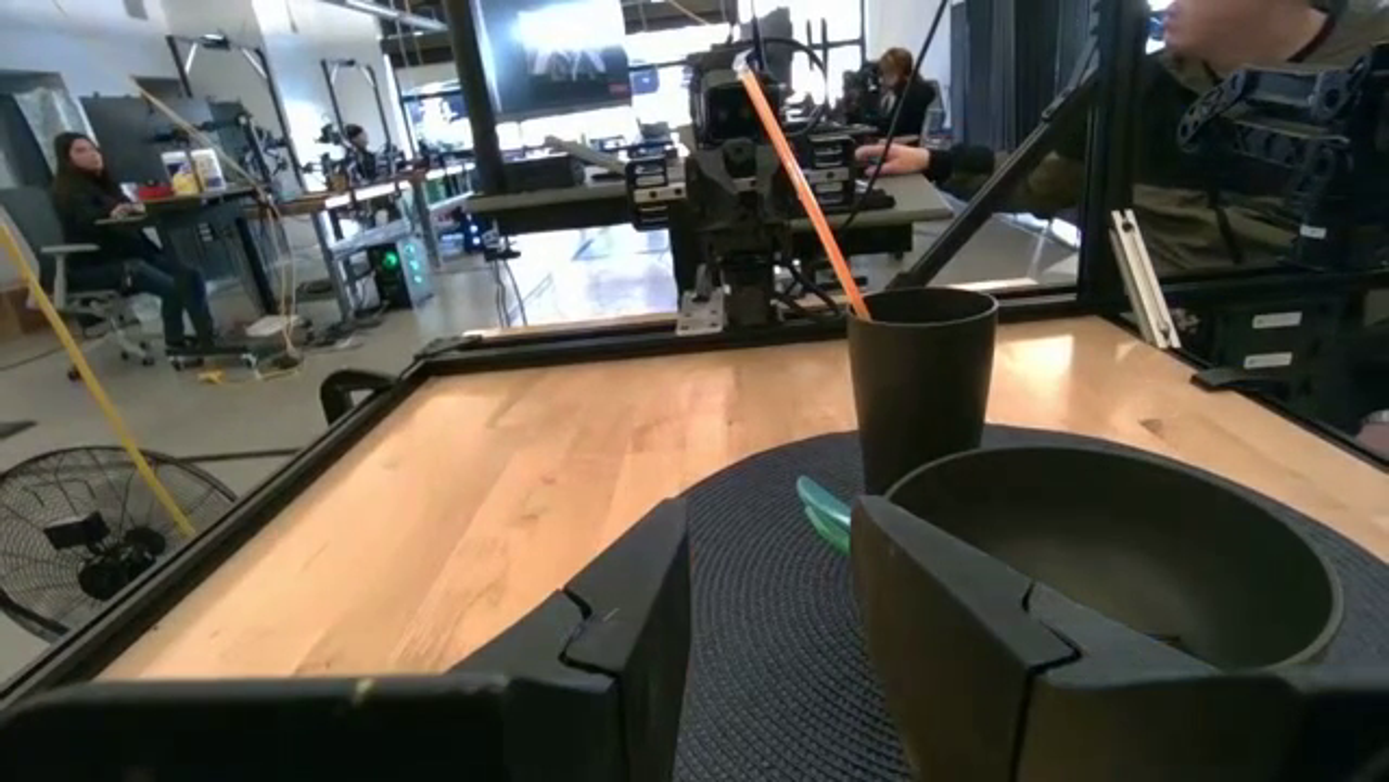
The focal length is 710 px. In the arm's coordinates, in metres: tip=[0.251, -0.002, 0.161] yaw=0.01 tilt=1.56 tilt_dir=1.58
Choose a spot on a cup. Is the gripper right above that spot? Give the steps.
Cup: at (923, 346)
Where the gripper would land: below the picture
Gap right in the picture ≈ 0.092 m
Gap up in the picture ≈ 0.229 m
Picture right, in the arm's axes = (cos(yaw), sin(yaw)) = (cos(0.01), sin(0.01)) = (1.000, 0.010)
Picture up, in the arm's axes = (-sin(yaw), cos(yaw)) = (-0.010, 1.000)
Move = gap right × picture right + gap up × picture up = 0.092 × (1.000, 0.010) + 0.229 × (-0.010, 1.000) = (0.090, 0.230) m
Target = tip + move = (0.251, -0.002) + (0.090, 0.230) = (0.341, 0.228) m
Distance to move = √(0.090² + 0.230²) = 0.247 m
Lined up (within 0.02 m)? 0.247 ≥ 0.02, so no
